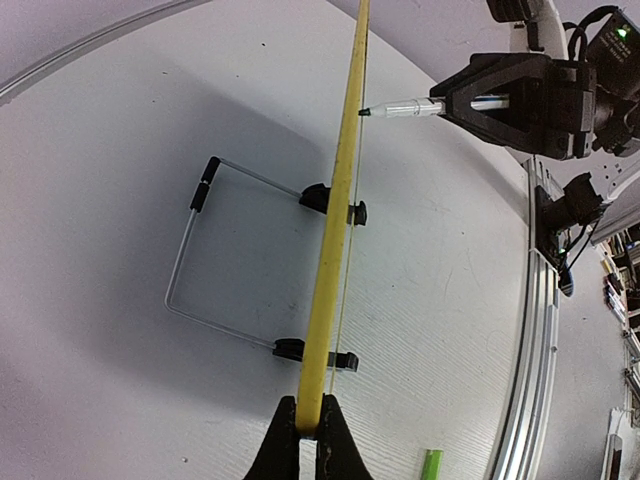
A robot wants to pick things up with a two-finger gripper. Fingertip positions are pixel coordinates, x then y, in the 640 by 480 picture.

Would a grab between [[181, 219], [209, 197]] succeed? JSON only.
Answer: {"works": false, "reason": "slips"}

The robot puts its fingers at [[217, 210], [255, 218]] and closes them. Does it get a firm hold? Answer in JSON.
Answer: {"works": false, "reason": "misses"}

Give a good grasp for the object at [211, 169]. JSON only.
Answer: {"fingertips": [[188, 177], [221, 189]]}

